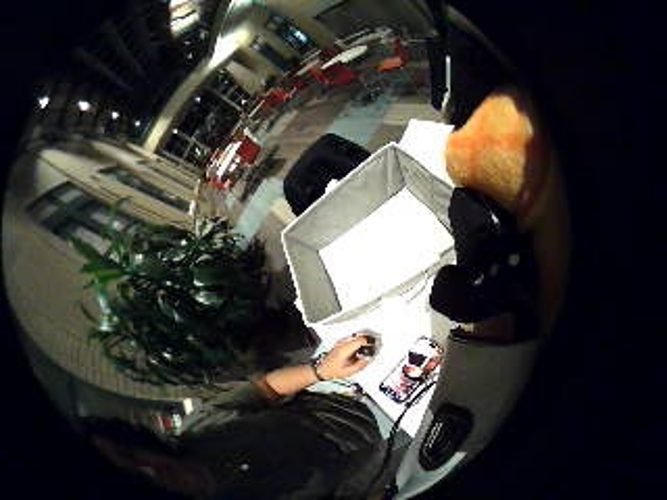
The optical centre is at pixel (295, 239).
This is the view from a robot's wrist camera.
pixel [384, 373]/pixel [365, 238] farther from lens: pixel [365, 238]
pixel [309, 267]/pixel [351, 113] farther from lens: pixel [351, 113]
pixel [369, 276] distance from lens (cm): 36
